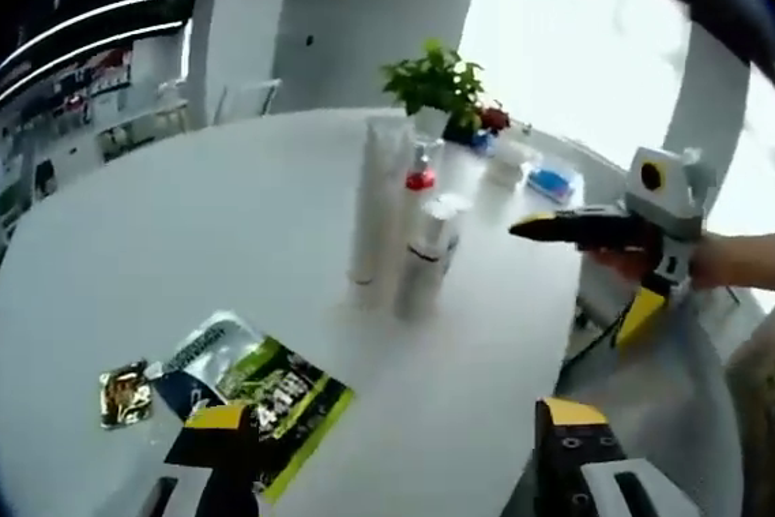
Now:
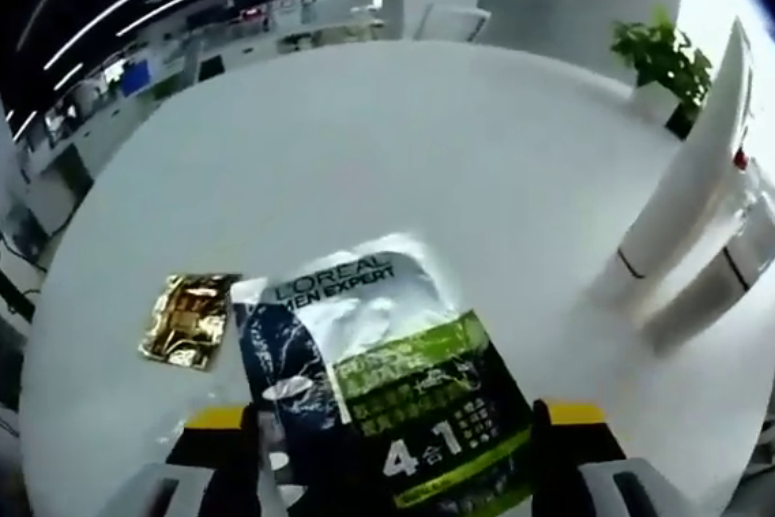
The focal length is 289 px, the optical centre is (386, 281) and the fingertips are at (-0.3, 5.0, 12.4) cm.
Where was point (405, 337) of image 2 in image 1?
[241, 361]
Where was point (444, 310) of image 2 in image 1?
[256, 341]
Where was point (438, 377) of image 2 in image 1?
[264, 373]
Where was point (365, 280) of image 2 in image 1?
[211, 341]
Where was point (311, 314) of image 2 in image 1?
[192, 368]
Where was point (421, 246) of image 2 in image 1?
[235, 312]
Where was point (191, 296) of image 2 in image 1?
[121, 381]
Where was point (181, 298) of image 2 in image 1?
[116, 384]
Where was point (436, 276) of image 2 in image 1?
[248, 326]
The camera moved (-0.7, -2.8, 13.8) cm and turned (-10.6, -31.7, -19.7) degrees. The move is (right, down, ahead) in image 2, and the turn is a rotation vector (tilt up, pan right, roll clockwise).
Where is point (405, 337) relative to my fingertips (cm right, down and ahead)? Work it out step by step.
Match in image 1: (241, 361)
Lens distortion: noticeable, but triangulation still works here
With the camera's turn undone = (241, 361) rotated by (10.6, 31.7, 19.7) degrees = (403, 279)
Disparity in y = 279 − 337 = -58 px
Pixels from centre = 279 − 281 = -2 px
Depth = (focal length × move down − pixels from centre × move ahead) ÷ disparity = (289 × (-2.8) − (-2) × 13.8) ÷ (-58) = (-809.2 − (-27.6)) ÷ (-58) = -781.6 ÷ (-58) = 13.5 cm
Right of the camera = (x − centre x) × depth ÷ focal length = (405 − 386) × 13.5 ÷ 289 = 0.9 cm
Down from the camera = (y − centre y) × depth ÷ focal length = (337 − 281) × 13.5 ÷ 289 = 2.6 cm
Offset = (right, down, depth) − fingertips = (0.9, 2.6, 13.5) − (-0.3, 5.0, 12.4) = (1.2, -2.4, 1.1) cm
Between the fingers? no
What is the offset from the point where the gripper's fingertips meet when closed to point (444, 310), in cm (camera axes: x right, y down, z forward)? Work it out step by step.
Match in image 1: (256, 341)
Lens distortion: small
With the camera's turn undone = (256, 341) rotated by (10.6, 31.7, 19.7) degrees = (420, 267)
Disparity in y = 267 − 310 = -43 px
Pixels from centre = 267 − 281 = -14 px
Depth = (focal length × move down − pixels from centre × move ahead) ÷ disparity = (289 × (-2.8) − (-14) × 13.8) ÷ (-43) = (-809.2 − (-193.2)) ÷ (-43) = -616 ÷ (-43) = 14.3 cm
Right of the camera = (x − centre x) × depth ÷ focal length = (444 − 386) × 14.3 ÷ 289 = 2.9 cm
Down from the camera = (y − centre y) × depth ÷ focal length = (310 − 281) × 14.3 ÷ 289 = 1.4 cm
Offset = (right, down, depth) − fingertips = (2.9, 1.4, 14.3) − (-0.3, 5.0, 12.4) = (3.2, -3.6, 1.9) cm
Between the fingers? no
